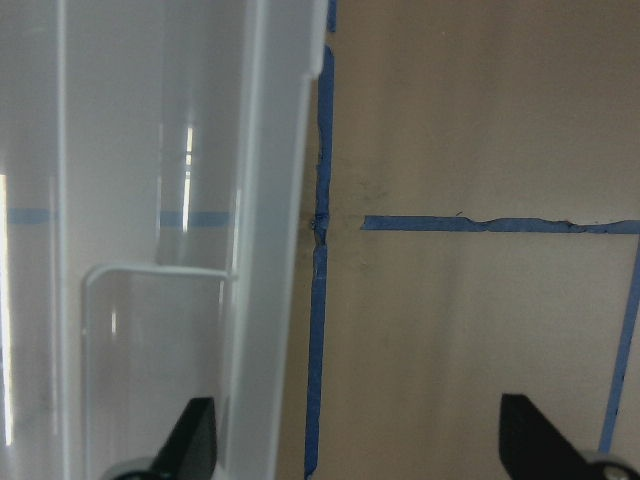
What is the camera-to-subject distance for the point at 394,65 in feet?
0.975

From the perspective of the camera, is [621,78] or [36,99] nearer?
[36,99]

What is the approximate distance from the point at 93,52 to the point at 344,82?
15.3 cm

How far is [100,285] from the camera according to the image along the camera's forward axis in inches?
12.07

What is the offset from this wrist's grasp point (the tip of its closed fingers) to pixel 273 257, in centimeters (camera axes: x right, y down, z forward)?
(-4.7, -4.6, 15.6)

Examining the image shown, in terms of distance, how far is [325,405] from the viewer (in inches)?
13.49

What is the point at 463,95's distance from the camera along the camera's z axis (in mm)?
305

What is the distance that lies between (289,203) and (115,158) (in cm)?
11.3

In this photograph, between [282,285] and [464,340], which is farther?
[464,340]

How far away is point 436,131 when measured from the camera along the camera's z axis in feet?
1.013

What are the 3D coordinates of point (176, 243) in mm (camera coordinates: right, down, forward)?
(-99, 4, 306)

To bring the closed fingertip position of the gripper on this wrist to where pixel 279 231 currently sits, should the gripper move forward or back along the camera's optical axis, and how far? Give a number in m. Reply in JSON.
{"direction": "forward", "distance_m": 0.152}

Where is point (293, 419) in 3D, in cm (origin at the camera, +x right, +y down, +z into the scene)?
(-2.4, 13.5, 34.2)

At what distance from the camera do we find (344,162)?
30.7 cm

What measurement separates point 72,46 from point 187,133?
8.2 cm

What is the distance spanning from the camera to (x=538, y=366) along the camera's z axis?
35.5 centimetres

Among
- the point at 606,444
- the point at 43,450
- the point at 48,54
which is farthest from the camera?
the point at 606,444

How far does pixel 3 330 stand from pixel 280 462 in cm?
21.4

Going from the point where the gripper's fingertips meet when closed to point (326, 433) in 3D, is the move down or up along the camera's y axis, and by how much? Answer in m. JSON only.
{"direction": "down", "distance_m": 0.088}

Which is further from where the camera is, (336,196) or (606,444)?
(606,444)

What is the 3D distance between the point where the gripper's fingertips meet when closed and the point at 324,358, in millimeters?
178

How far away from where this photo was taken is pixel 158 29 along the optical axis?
0.278m

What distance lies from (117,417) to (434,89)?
12.39 inches

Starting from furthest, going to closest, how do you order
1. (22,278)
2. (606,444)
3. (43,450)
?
(606,444) > (43,450) > (22,278)

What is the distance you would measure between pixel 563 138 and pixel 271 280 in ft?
0.735

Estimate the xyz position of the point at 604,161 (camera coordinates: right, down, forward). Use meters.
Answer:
(0.197, -0.053, 0.325)

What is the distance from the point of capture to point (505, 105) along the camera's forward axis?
31.0 centimetres
